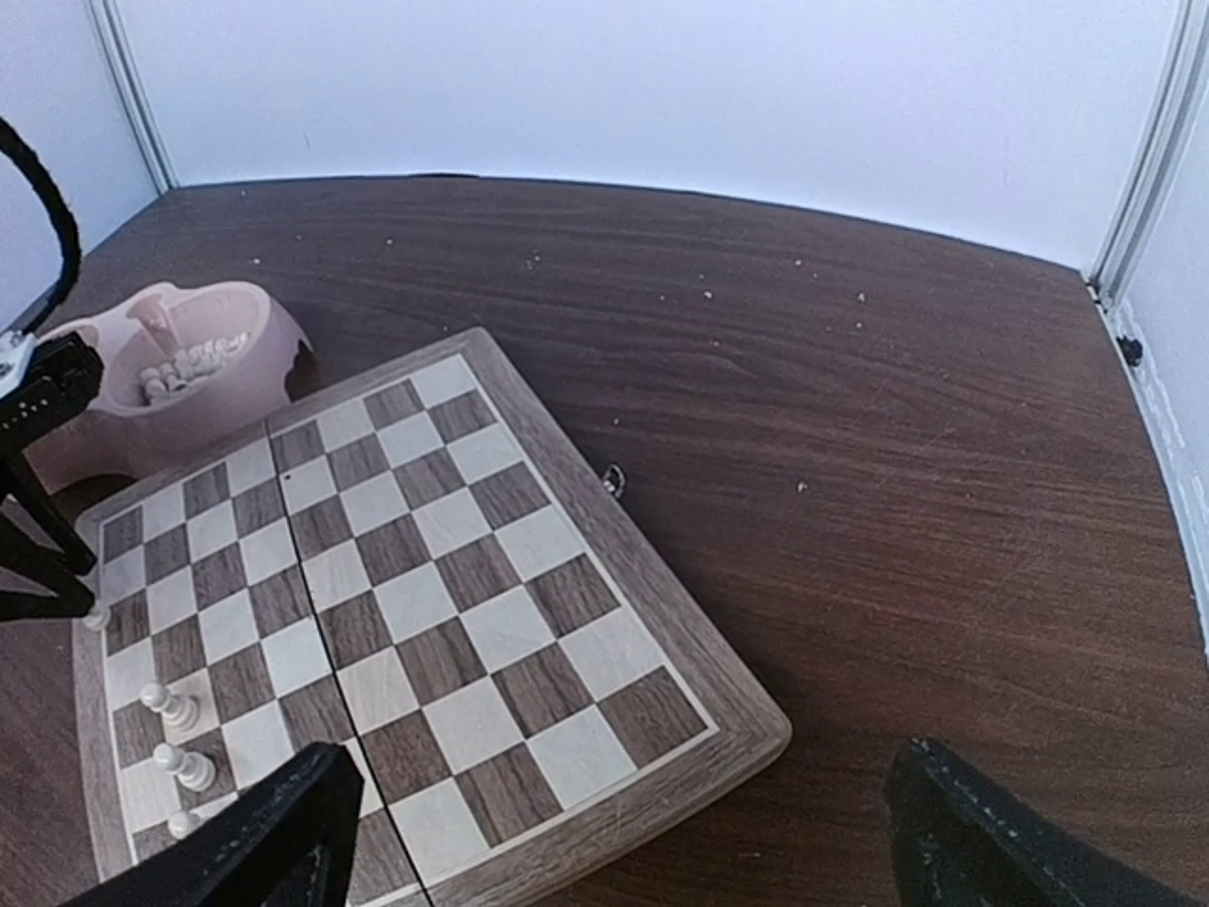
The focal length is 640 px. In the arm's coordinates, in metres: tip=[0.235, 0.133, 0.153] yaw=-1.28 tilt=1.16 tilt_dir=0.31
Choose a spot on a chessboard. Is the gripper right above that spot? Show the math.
Chessboard: pixel (397, 575)
Going straight down, the gripper lands at: (642, 870)
Error right in the picture ≈ -0.102 m
Error up in the picture ≈ 0.118 m
Picture right, in the arm's axes = (cos(yaw), sin(yaw)) = (cos(-1.28), sin(-1.28)) = (0.287, -0.958)
Picture up, in the arm's axes = (-sin(yaw), cos(yaw)) = (0.958, 0.287)
Move = error right × picture right + error up × picture up = -0.102 × (0.287, -0.958) + 0.118 × (0.958, 0.287) = (0.084, 0.132) m
New position = tip + move = (0.235, 0.133) + (0.084, 0.132) = (0.319, 0.265) m
Distance to move = √(0.084² + 0.132²) = 0.156 m
Lined up (within 0.02 m)? 0.156 ≥ 0.02, so no
